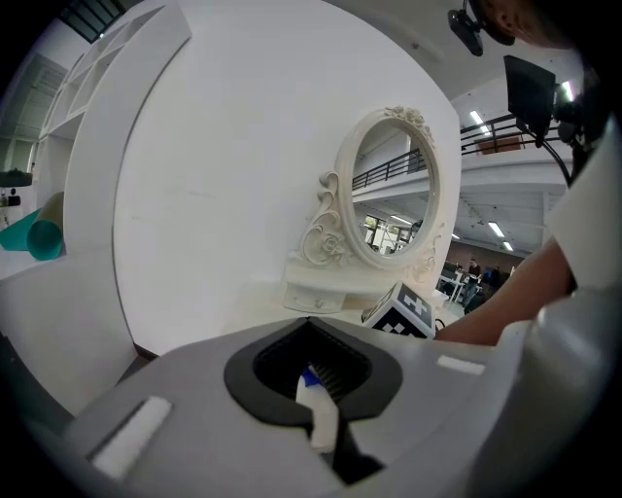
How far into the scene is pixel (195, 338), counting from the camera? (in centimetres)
50.8 centimetres.
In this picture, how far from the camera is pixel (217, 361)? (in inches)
1.9 inches.
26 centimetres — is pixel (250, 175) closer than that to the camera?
No.
